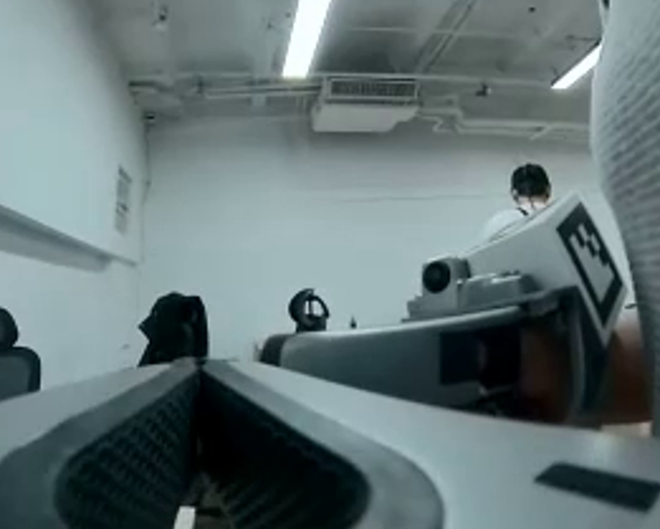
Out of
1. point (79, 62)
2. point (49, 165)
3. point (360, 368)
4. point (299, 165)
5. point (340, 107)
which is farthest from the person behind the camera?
point (299, 165)

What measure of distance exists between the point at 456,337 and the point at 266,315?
3.840m

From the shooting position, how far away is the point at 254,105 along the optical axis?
12.783 feet

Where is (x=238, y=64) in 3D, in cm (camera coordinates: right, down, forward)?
(-78.4, -189.7, 324.0)

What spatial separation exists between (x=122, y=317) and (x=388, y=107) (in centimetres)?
331.3

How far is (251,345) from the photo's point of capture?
150.73 inches

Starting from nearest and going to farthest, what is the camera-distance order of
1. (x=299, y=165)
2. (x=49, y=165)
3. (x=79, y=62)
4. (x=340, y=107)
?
(x=49, y=165) < (x=79, y=62) < (x=340, y=107) < (x=299, y=165)

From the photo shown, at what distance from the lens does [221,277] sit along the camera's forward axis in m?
3.820

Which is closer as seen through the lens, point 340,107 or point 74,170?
point 74,170

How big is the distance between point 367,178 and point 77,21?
328.6 cm

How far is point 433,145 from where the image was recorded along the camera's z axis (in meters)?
4.481

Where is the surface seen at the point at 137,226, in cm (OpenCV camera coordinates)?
(-189.9, -32.5, 349.8)

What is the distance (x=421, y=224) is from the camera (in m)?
4.355

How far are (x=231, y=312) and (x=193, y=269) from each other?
1.909 ft

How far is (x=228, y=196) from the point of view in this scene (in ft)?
12.791

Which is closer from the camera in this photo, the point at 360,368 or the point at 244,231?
the point at 360,368

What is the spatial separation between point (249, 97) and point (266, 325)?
2.330m

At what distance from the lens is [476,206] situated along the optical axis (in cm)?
452.6

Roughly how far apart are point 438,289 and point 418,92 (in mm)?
3910

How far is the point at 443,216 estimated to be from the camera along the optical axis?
4418mm

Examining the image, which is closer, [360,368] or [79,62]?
[360,368]

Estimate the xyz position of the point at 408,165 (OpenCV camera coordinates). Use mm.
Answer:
(916, -1075, 4388)

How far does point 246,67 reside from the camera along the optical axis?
3.312m
